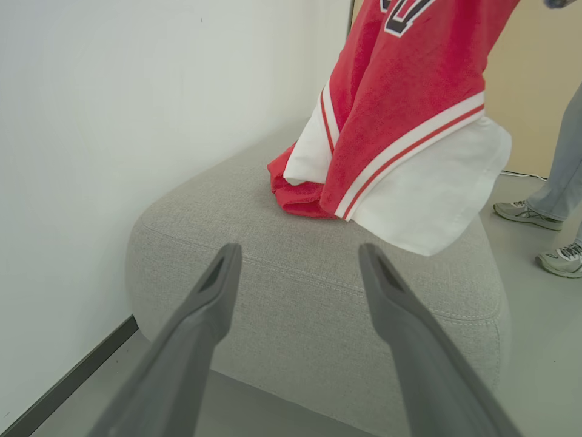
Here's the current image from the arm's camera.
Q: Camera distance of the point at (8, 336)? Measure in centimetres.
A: It's roughly 40.9 centimetres from the lens.
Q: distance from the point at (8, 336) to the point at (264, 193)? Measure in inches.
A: Straight line: 15.8 inches.
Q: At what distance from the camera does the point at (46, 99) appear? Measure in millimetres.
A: About 373 millimetres.
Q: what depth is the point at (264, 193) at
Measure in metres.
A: 0.453 metres or so.
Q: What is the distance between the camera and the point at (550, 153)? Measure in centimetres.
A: Close to 150.2 centimetres.
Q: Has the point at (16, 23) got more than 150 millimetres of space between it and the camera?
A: Yes.
